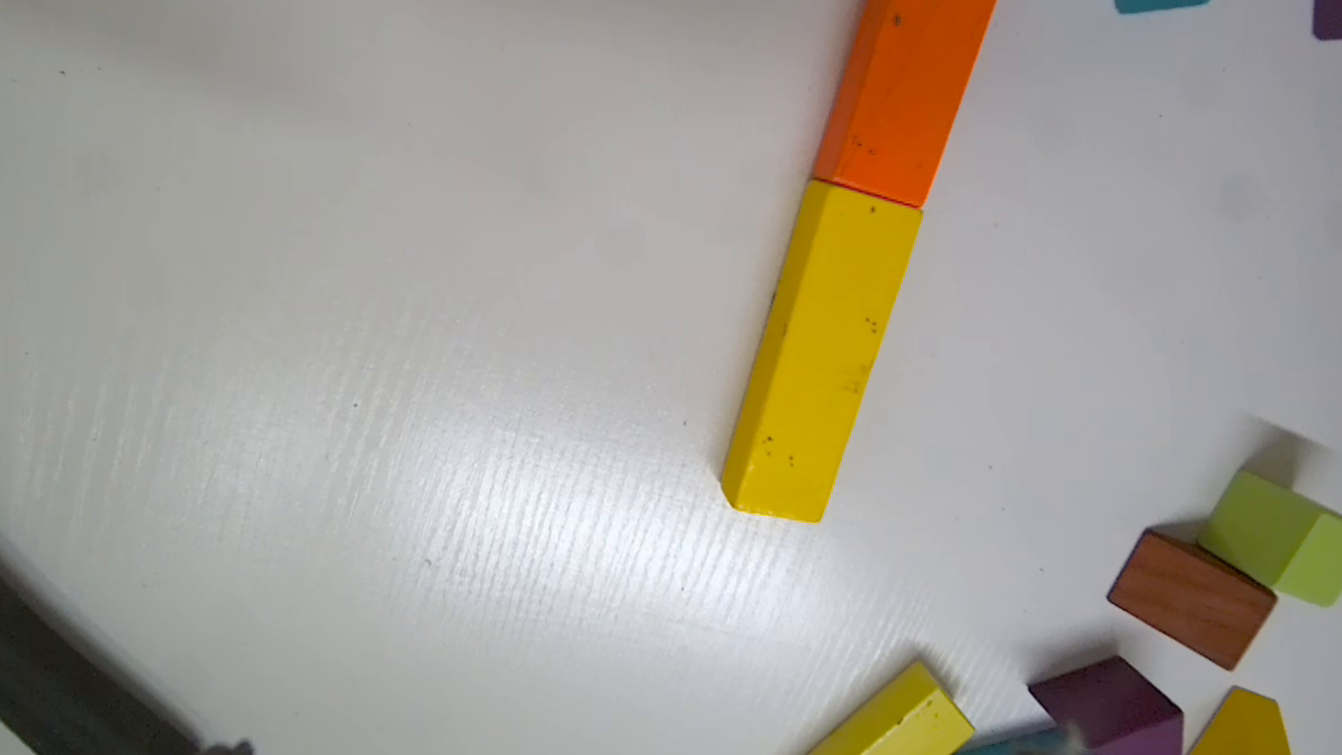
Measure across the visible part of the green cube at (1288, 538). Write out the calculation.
True span ≈ 3.0 cm
Opposite edges: (1266, 585), (1307, 499)
Apparent span = √((1307 - 1266)² + (585 - 499)²) = 95 px
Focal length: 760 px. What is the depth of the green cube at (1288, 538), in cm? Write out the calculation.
Distance from the camera = focal length × true span / apparent span = 760 × 3.0 / 95 = 24.0 cm
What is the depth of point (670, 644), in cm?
24.7
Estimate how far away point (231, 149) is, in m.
0.181
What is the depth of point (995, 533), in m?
0.259
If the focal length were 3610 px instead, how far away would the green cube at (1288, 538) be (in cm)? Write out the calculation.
Distance from the camera = focal length × true span / apparent span = 3610 × 3.0 / 95 = 114.0 cm
